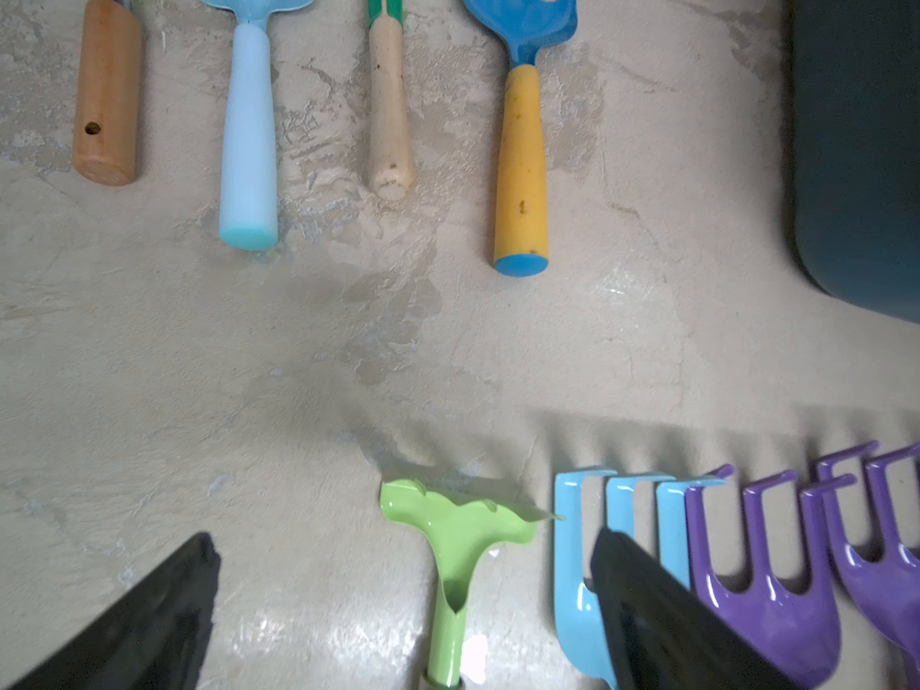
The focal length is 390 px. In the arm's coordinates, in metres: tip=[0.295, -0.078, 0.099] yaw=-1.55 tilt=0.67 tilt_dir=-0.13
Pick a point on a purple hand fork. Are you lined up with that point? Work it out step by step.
Purple hand fork: pixel (787, 624)
Spot straight below the gripper: (394, 492)
Offset right in the picture ≈ 0.185 m
Offset up in the picture ≈ -0.060 m
Picture right, in the arm's axes = (cos(yaw), sin(yaw)) = (cos(-1.55), sin(-1.55)) = (0.021, -1.000)
Picture up, in the arm's axes = (-sin(yaw), cos(yaw)) = (1.000, 0.021)
Move = offset right × picture right + offset up × picture up = 0.185 × (0.021, -1.000) + (-0.060) × (1.000, 0.021) = (-0.056, -0.186) m
Target = tip + move = (0.295, -0.078) + (-0.056, -0.186) = (0.239, -0.264) m
Length of the move = √((-0.056)² + (-0.186)²) = 0.194 m
Lined up (within 0.02 m)? 0.194 ≥ 0.02, so no
